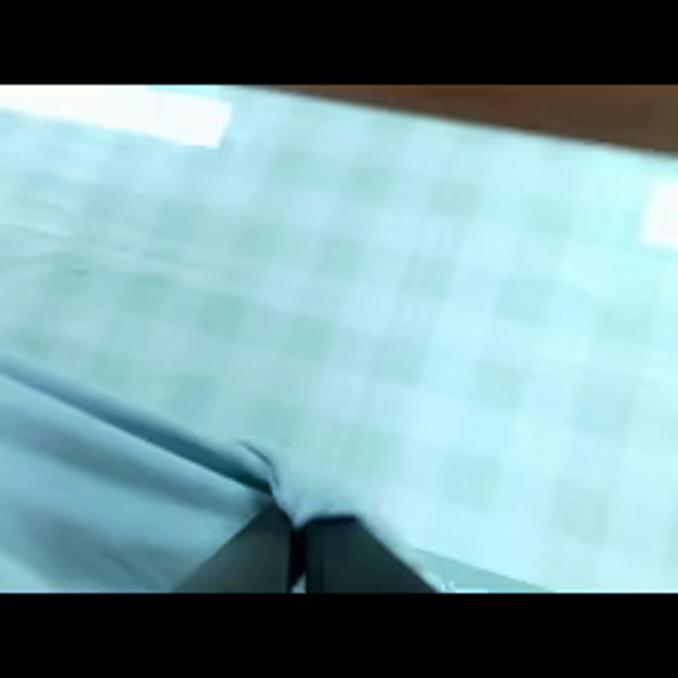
The estimated depth of pixel (340, 482) from the camera is 51.9 centimetres.
From the lens, pixel (355, 398) is about 53.8 centimetres away.
The camera is separated from pixel (655, 283) by 51.6 centimetres.
Between pixel (500, 516) and pixel (455, 183), the greater distance from the camera belongs to pixel (455, 183).
